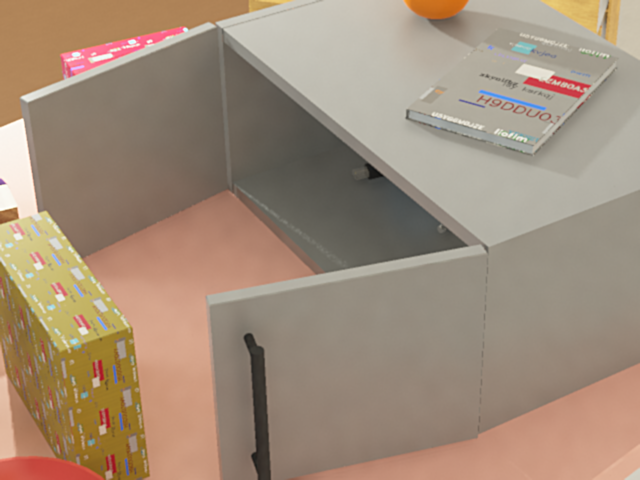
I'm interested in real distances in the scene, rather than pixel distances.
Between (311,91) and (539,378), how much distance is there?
1.127ft

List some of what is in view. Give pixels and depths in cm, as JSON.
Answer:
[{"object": "plug", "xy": [366, 172], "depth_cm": 162.1}]

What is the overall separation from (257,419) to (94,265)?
41.8 cm

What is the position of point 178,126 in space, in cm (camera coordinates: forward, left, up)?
(155.0, 14.7, 11.8)

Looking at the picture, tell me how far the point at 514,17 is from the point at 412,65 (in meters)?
0.147

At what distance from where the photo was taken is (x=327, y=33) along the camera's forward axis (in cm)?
150.9

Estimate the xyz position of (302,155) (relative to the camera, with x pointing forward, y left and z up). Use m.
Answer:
(1.663, 0.019, 0.094)

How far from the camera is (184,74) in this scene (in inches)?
60.05

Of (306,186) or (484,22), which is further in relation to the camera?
(306,186)

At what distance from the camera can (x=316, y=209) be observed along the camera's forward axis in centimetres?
158.2

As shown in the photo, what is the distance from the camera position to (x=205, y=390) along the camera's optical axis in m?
1.368

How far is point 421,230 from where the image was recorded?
1.546 meters

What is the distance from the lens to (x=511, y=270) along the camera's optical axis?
122.6 centimetres

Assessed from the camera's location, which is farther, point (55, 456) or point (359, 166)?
point (359, 166)

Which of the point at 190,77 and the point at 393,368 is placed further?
the point at 190,77

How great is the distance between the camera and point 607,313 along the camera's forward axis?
1.323 m

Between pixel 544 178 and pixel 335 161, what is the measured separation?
42.1 cm

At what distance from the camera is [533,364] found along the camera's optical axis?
130.4 centimetres
